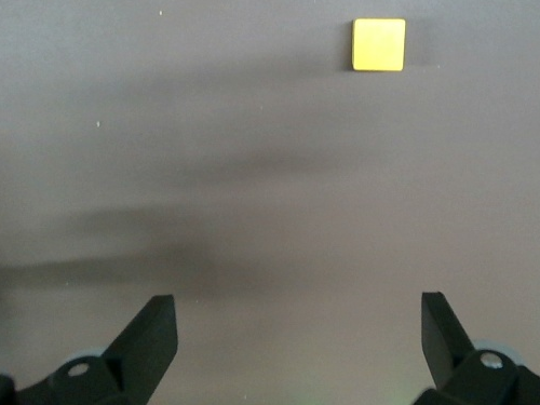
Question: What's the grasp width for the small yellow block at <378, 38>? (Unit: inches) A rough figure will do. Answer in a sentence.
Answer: To grasp the small yellow block at <378, 38>, the gripper must open about 2 in.

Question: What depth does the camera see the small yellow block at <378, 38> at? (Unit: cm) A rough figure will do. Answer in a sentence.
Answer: The distance from the camera to the small yellow block at <378, 38> is 42 cm.

